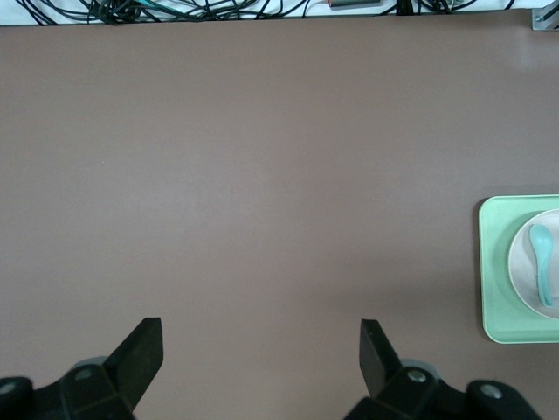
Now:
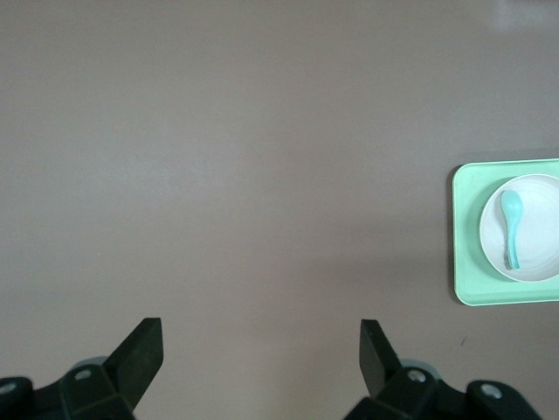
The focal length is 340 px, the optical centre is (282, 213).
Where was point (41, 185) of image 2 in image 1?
[72, 207]
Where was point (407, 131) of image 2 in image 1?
[432, 163]
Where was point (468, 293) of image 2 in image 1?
[497, 330]
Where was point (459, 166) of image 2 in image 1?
[486, 199]
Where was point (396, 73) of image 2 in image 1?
[420, 107]
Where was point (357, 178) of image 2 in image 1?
[382, 209]
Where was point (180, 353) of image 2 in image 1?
[198, 383]
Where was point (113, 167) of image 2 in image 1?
[142, 191]
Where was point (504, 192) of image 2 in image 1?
[532, 226]
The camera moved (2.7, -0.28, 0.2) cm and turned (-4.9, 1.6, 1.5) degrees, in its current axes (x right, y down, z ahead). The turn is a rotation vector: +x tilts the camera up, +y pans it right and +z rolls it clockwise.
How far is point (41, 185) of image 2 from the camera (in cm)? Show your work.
Same point in image 1: (72, 207)
Lens distortion: small
With the camera's turn undone = (72, 207) rotated by (4.9, -1.6, -1.5) degrees = (57, 183)
Disparity in x = 57 − 41 = 16 px
Pixels from centre = 57 − 282 = -225 px
Depth = (focal length × move right − pixels from centre × move ahead) / disparity = (340 × 2.7 − (-225) × 0.2) / 16 = (918 − (-45)) / 16 = 963 / 16 = 60.2 cm
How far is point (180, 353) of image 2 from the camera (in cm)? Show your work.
Same point in image 1: (198, 383)
Lens distortion: small
With the camera's turn undone = (198, 383) rotated by (4.9, -1.6, -1.5) degrees = (195, 351)
Disparity in x = 195 − 180 = 15 px
Pixels from centre = 195 − 282 = -87 px
Depth = (focal length × move right − pixels from centre × move ahead) / disparity = (340 × 2.7 − (-87) × 0.2) / 15 = (918 − (-17.4)) / 15 = 935.4 / 15 = 62.4 cm
